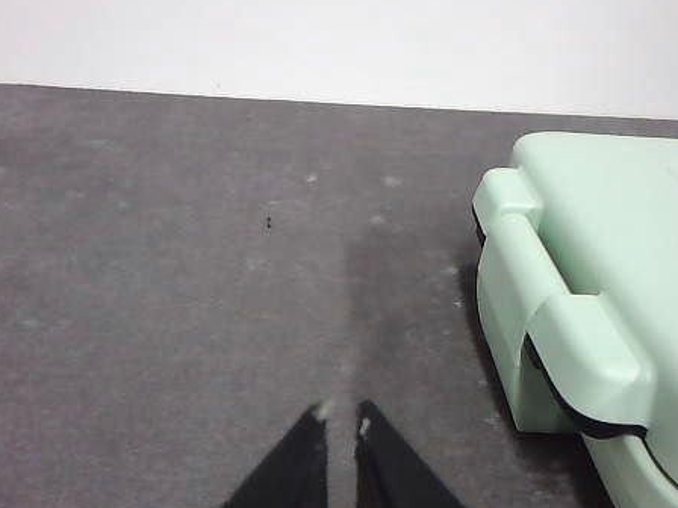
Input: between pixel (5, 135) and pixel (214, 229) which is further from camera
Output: pixel (5, 135)
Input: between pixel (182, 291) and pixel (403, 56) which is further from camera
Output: pixel (403, 56)
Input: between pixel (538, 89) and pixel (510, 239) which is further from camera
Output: pixel (538, 89)
